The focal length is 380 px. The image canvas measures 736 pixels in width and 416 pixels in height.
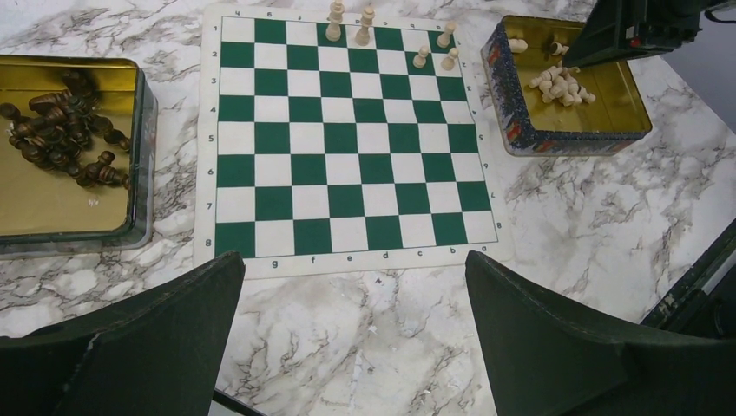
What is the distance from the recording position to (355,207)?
1.307 feet

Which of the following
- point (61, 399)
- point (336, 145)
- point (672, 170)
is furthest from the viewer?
point (672, 170)

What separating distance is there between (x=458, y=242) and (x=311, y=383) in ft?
0.675

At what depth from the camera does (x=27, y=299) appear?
314 millimetres

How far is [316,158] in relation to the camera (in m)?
0.408

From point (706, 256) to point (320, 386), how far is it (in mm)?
506

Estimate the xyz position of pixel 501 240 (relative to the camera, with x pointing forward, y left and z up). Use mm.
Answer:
(421, -145, -31)

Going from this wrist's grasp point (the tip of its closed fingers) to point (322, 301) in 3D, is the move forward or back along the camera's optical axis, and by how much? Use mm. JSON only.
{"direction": "forward", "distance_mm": 213}

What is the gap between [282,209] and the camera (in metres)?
0.382

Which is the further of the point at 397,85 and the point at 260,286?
the point at 397,85

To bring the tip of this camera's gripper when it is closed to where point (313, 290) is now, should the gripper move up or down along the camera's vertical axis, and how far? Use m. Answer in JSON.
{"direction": "down", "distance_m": 0.057}

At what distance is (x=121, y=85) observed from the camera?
37.3 cm

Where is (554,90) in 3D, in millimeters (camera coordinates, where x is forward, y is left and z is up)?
(491, -240, 160)

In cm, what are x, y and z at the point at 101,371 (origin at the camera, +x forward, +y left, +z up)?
(7.0, 5.1, -3.0)

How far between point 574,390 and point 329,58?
0.453m

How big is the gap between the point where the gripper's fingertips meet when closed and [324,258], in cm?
23.1

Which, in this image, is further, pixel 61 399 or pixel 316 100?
pixel 316 100

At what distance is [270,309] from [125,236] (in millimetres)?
137

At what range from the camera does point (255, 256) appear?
14.24 inches

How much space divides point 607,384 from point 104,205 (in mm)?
408

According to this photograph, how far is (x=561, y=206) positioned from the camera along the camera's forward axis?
454 millimetres

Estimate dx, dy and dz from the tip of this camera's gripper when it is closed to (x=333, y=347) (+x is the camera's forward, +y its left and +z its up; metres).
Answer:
(0.201, 0.028, -0.107)

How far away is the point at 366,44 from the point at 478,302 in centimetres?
42.3

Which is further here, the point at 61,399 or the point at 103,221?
the point at 103,221

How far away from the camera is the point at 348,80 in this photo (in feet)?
1.477

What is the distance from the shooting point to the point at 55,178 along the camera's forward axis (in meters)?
0.346

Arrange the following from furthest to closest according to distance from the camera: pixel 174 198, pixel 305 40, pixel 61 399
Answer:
pixel 305 40
pixel 174 198
pixel 61 399
